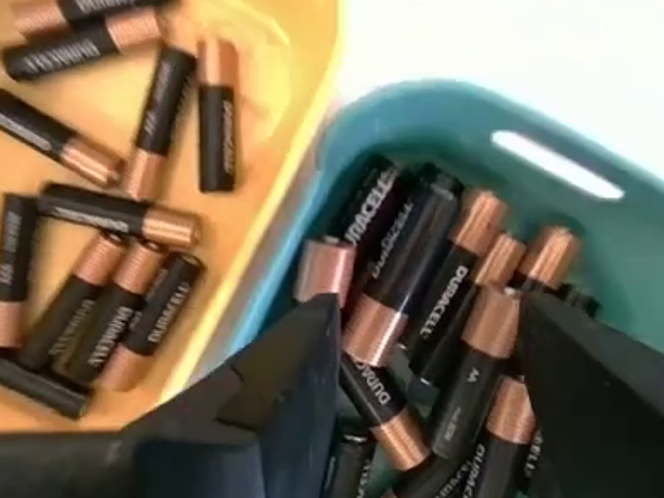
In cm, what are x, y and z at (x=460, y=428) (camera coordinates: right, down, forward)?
(3.5, 4.9, 15.0)

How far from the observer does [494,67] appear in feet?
0.539

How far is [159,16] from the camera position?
0.508 feet

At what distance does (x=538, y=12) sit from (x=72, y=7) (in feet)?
0.439

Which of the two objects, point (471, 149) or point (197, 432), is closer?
point (197, 432)

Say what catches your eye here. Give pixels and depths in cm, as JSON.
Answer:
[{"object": "orange tray", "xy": [91, 232], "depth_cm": 16.4}, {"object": "green tray", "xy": [422, 294], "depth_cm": 15.0}]

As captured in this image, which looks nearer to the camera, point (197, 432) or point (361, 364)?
point (197, 432)

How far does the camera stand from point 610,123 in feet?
0.547

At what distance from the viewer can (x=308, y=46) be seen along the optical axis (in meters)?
0.151

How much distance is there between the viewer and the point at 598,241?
0.486 ft

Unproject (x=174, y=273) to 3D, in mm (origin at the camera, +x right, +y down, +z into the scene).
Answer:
(-43, 7, 159)

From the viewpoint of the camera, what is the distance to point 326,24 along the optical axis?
11.0 cm

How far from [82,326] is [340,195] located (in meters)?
0.082

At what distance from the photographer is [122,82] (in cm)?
16.0

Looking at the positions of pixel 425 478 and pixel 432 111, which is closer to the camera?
pixel 432 111

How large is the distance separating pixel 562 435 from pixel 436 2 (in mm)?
130

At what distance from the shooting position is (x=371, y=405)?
0.517 ft

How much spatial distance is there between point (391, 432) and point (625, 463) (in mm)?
97
